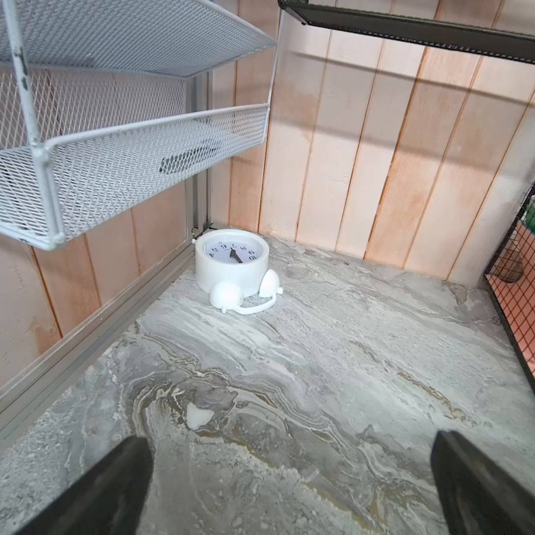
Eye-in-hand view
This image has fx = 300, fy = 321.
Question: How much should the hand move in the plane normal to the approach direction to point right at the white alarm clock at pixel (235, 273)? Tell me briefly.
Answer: Move 6.1 centimeters to the left and 5.9 centimeters down.

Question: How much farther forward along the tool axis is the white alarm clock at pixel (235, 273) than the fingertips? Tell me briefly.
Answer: I'd say 22.8 centimeters.

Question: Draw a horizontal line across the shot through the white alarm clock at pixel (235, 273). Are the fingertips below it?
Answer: Yes.

